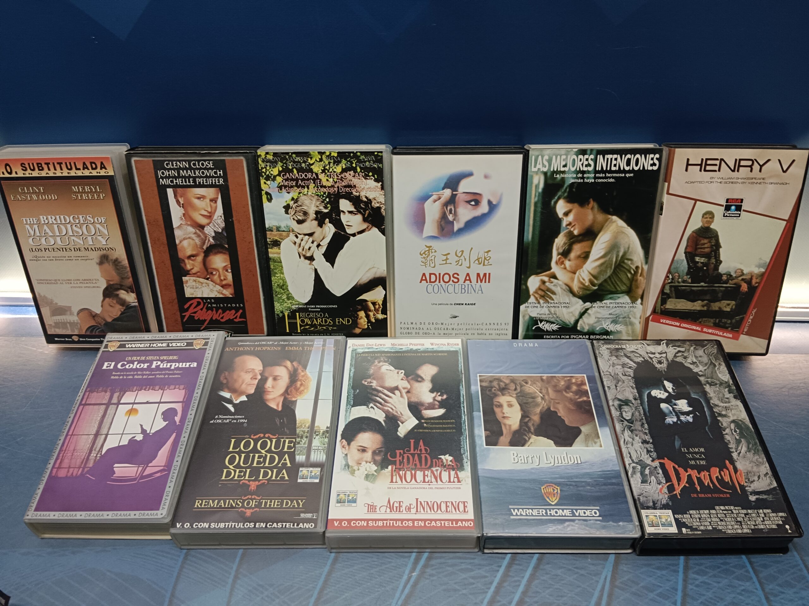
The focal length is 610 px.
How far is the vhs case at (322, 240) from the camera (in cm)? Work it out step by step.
Edge pixels: (320, 146), (324, 335)
Actual span ≈ 19.4 cm
Span in the image = √((324 − 320)² + (335 − 146)²) = 189 px
Depth = focal length × actual span ÷ span in the image = 610 × 19.4 ÷ 189 = 62.6 cm
